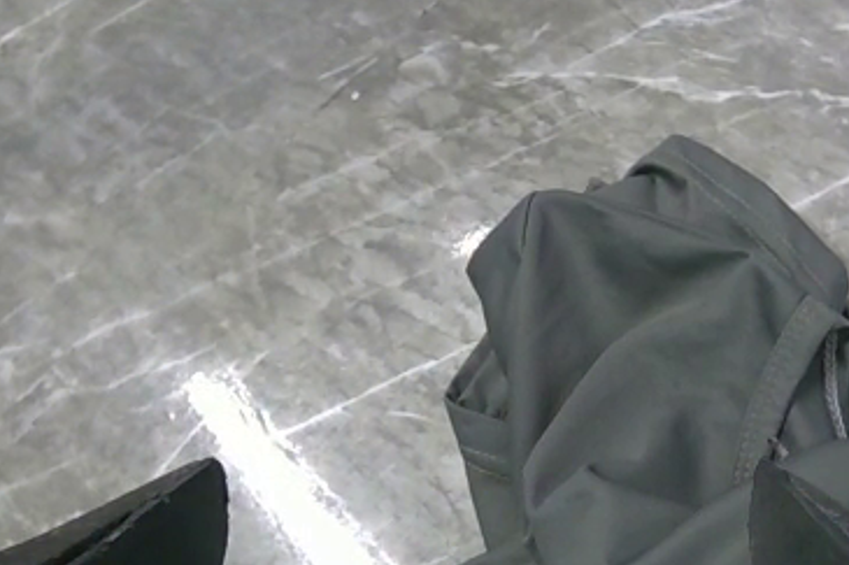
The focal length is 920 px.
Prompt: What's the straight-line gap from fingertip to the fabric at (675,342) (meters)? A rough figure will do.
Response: 0.18 m

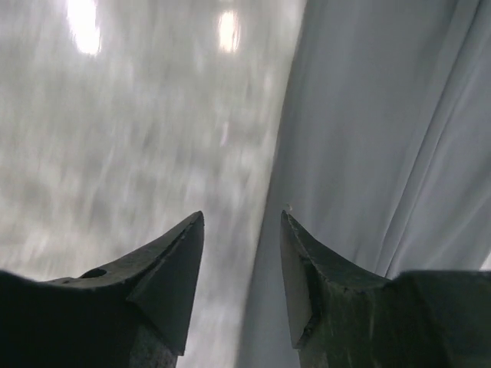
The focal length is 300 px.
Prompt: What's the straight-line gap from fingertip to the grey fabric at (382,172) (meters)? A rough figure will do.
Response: 0.13 m

